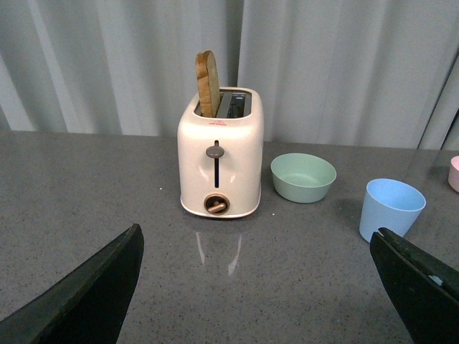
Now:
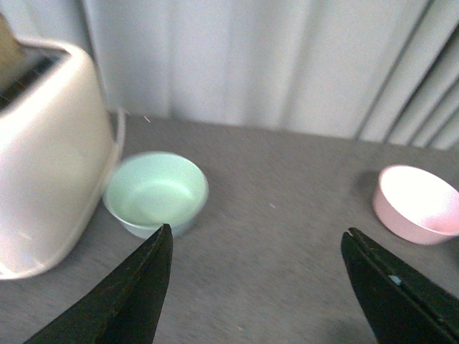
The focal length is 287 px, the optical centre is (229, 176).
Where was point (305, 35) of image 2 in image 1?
[375, 75]
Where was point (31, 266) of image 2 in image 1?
[247, 212]
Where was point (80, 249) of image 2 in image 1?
[261, 210]
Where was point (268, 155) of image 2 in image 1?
[356, 161]
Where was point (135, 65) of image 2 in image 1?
hidden
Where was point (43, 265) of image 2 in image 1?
[251, 212]
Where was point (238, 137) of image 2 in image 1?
[330, 152]
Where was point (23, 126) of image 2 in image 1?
[261, 119]
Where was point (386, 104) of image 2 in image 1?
[439, 116]
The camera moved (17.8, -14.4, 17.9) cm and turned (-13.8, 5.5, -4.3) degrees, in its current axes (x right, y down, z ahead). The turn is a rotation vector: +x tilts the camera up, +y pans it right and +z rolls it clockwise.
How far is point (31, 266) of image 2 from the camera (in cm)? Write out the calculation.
In image 1: (247, 212)
Lens distortion: small
Corrected for the turn = (247, 212) rotated by (13.8, -5.5, 4.3) degrees = (219, 143)
Disparity in x = 219 - 31 = 188 px
Pixels from centre = 219 - 229 = -10 px
Depth = (focal length * move right - pixels from centre * move ahead) / disparity = (287 * 17.8 - (-10) * 17.9) / 188 = (5108.6 - (-179)) / 188 = 5287.6 / 188 = 28.1 cm
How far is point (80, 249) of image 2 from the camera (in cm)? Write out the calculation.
In image 1: (261, 210)
Lens distortion: small
Corrected for the turn = (261, 210) rotated by (13.8, -5.5, 4.3) degrees = (233, 142)
Disparity in x = 233 - 80 = 153 px
Pixels from centre = 233 - 229 = 4 px
Depth = (focal length * move right - pixels from centre * move ahead) / disparity = (287 * 17.8 - 4 * 17.9) / 153 = (5108.6 - 71.6) / 153 = 5037 / 153 = 32.9 cm
